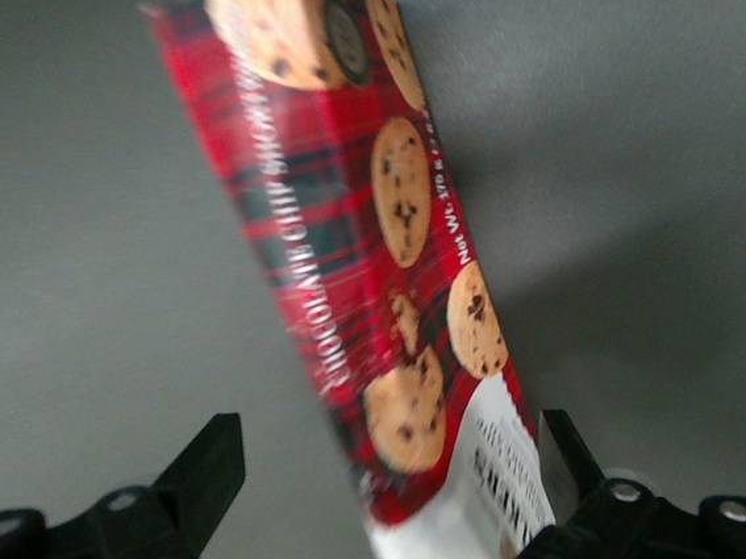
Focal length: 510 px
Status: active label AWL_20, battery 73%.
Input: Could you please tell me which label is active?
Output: AWL_20
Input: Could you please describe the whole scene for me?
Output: A red plaid package with pictures of chocolate chip cookies on it lies at an angle against a plain grey surface. Its lower end is white with a barcode, and the black jaws of a gripper are visible at the bottom left and bottom right. The image is slightly blurry.
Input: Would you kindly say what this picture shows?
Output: It shows a red plaid cookie package on a grey surface, with two black gripper jaws at the bottom edge.
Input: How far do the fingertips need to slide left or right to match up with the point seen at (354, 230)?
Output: Left 0.006 m.
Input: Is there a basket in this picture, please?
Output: No, there isn't.
